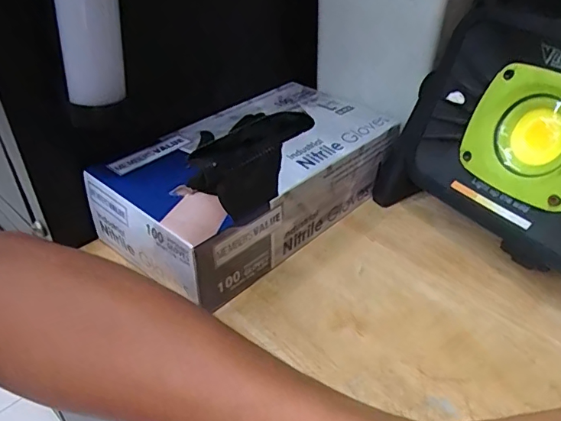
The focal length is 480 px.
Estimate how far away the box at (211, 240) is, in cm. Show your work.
Edges: (106, 245), (396, 122)
Physical span ≈ 24.8 cm
Span in the image = √((396 - 106)² + (245 - 122)²) = 315 px
Distance from the camera = focal length × physical span / span in the image = 480 × 24.8 / 315 = 37.8 cm
